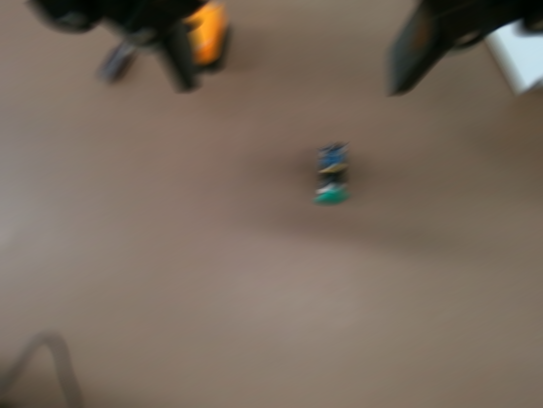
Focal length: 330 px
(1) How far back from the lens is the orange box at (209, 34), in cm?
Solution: ~49.7 cm
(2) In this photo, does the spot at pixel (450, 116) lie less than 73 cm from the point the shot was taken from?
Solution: Yes
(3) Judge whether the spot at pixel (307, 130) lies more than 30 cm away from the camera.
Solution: Yes
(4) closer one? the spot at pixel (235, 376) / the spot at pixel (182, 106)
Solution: The spot at pixel (235, 376)
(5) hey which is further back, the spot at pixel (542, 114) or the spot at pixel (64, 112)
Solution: The spot at pixel (64, 112)
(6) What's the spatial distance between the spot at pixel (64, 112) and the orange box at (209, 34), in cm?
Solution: ~29.7 cm
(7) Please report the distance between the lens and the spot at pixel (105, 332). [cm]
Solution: ~48.1 cm
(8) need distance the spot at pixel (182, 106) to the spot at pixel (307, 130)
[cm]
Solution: ~21.2 cm
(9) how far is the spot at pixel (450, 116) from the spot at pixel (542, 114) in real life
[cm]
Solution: ~12.5 cm
